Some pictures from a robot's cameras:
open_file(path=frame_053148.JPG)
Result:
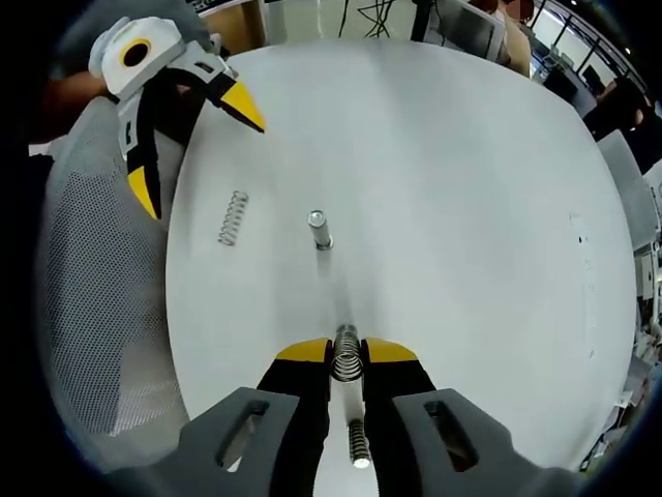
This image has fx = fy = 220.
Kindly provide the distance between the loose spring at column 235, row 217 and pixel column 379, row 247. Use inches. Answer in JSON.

{"value_in": 5.5}

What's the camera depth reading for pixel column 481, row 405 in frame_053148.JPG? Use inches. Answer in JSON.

{"value_in": 5.6}

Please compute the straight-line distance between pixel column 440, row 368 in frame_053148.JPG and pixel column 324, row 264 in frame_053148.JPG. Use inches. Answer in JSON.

{"value_in": 5.5}

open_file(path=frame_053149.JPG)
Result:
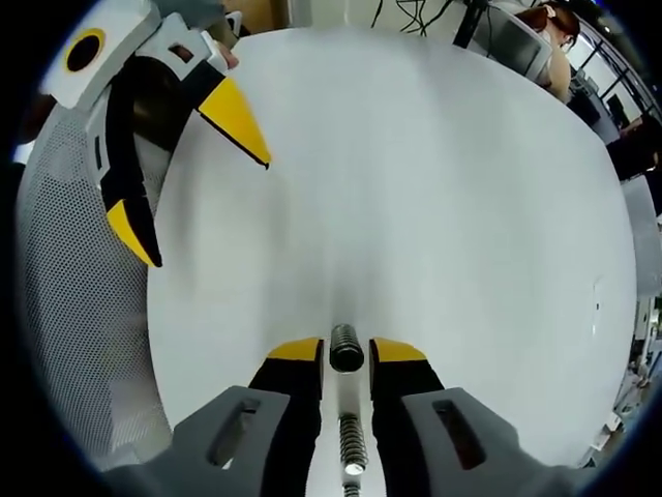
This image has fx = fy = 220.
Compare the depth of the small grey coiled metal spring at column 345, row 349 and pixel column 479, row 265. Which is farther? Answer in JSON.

{"value": "pixel column 479, row 265"}

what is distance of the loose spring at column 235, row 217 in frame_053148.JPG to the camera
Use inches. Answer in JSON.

{"value_in": 7.7}

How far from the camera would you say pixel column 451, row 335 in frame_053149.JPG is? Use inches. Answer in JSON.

{"value_in": 5.5}

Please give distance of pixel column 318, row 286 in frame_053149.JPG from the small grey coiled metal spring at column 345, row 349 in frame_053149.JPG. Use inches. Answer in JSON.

{"value_in": 2.3}

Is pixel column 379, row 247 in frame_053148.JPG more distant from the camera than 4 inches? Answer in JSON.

{"value": true}

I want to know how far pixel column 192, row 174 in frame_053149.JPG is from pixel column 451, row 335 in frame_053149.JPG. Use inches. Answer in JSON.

{"value_in": 10.4}

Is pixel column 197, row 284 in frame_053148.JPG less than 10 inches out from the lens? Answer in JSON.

{"value": true}

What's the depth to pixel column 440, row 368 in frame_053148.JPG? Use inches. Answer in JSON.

{"value_in": 6.2}

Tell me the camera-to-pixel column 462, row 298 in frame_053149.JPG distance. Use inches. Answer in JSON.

{"value_in": 5.8}

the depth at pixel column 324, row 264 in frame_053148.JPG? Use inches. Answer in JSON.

{"value_in": 7.2}

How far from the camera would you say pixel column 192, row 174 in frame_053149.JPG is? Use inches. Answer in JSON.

{"value_in": 6.6}

